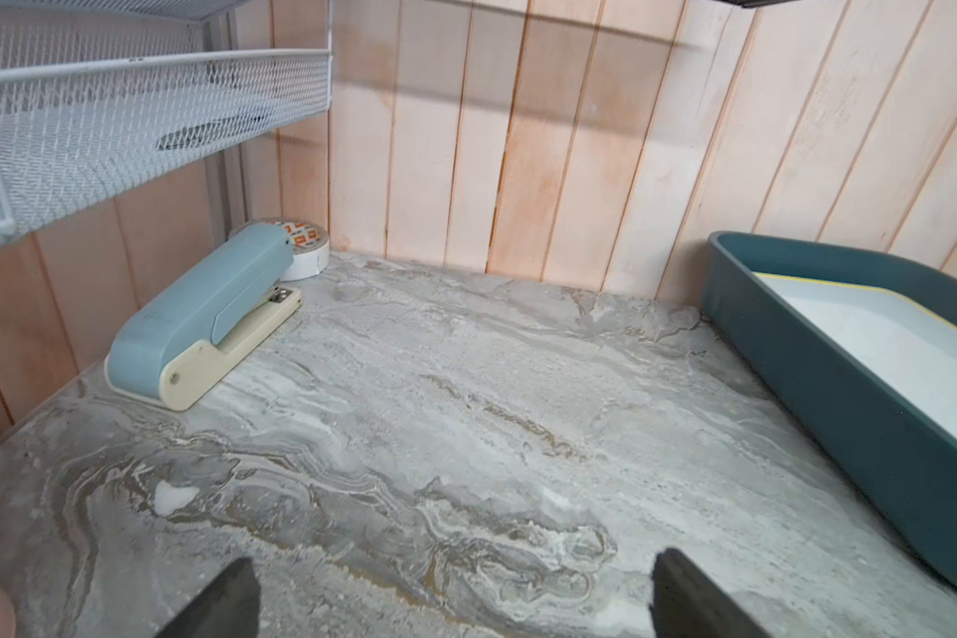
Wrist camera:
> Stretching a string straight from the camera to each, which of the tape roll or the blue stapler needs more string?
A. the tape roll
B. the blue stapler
A
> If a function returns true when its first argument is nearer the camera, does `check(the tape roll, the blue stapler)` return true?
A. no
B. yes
A
